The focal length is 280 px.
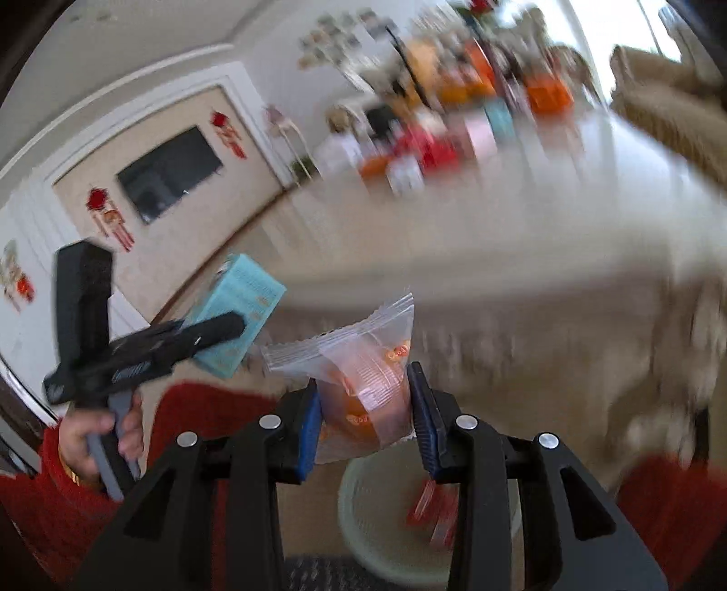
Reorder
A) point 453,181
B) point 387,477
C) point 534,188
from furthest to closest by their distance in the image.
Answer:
point 387,477 > point 453,181 > point 534,188

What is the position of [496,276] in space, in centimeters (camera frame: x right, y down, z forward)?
(8.4, -1.4, 16.9)

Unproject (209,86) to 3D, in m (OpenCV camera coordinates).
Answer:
(-2.082, -2.791, 2.407)

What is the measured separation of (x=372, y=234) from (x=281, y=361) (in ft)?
0.687

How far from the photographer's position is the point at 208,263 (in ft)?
9.572

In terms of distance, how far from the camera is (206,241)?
9.451 ft

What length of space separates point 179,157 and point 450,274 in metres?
3.538

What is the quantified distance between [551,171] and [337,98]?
3445 mm

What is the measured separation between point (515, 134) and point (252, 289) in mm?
447

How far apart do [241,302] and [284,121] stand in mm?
3906

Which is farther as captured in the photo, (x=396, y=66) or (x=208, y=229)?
(x=208, y=229)

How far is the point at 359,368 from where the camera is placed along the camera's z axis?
4.05 inches

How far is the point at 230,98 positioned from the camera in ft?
8.752

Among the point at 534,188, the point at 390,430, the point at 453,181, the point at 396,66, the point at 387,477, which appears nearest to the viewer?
the point at 390,430

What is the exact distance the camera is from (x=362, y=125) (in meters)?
1.564

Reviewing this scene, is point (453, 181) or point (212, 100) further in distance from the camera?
point (212, 100)

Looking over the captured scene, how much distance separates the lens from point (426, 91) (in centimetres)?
72.7

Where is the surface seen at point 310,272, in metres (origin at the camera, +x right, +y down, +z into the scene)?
(-0.061, -0.028, 0.291)

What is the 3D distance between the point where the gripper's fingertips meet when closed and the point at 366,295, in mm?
96

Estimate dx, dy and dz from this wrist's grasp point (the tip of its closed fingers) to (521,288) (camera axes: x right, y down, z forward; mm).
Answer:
(97, -43, 29)

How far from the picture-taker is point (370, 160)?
0.461 meters

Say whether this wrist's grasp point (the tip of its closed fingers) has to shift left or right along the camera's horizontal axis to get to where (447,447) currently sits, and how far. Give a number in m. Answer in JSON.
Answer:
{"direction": "right", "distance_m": 0.023}

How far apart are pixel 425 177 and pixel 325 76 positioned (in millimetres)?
3380

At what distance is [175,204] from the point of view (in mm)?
2490

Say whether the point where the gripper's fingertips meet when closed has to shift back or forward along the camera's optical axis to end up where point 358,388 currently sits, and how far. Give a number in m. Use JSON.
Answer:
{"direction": "back", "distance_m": 0.031}

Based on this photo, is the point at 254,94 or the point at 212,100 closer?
the point at 212,100

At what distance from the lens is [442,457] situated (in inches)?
2.72
